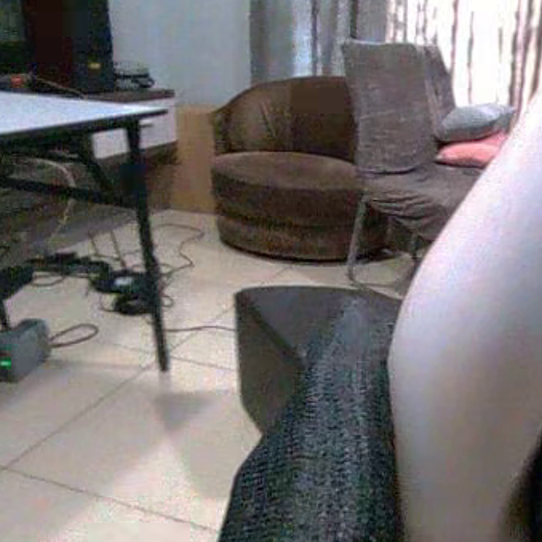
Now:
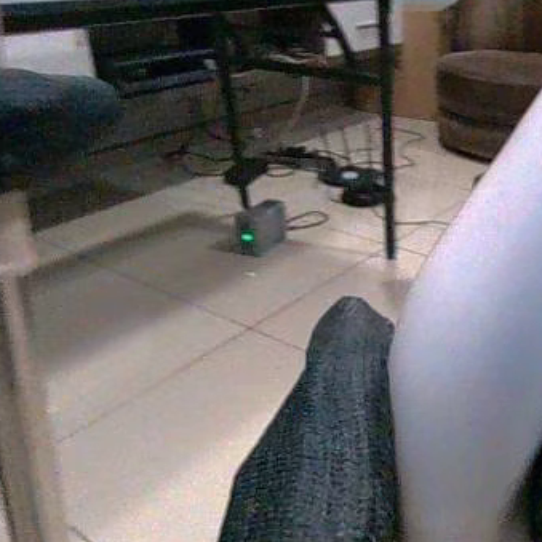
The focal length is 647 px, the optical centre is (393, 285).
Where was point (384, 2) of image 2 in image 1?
[135, 133]
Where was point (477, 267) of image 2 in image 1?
moved
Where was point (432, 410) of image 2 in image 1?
moved
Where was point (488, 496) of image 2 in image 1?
moved
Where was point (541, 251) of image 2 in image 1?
moved
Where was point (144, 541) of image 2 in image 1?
out of view
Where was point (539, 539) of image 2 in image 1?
on the gripper
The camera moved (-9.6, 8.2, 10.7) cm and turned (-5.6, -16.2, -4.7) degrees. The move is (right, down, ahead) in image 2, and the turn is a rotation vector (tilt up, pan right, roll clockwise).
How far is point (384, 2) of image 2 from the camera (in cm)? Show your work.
In image 1: (135, 133)
Lens distortion: small
With the camera's turn undone = (135, 133) rotated by (5.6, 16.2, 4.7) degrees = (341, 64)
Disparity in y = 64 - 2 = 62 px
Pixels from centre = 64 - 285 = -221 px
Depth = (focal length · move down - pixels from centre · move ahead) / disparity = (647 · 8.2 - (-221) · 10.7) / 62 = (5305.4 - (-2364.7)) / 62 = 7670.1 / 62 = 123.7 cm
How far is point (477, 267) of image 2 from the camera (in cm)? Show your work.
In image 1: it moved, so can't triangulate
Depth by eye ≈ 6.9 cm
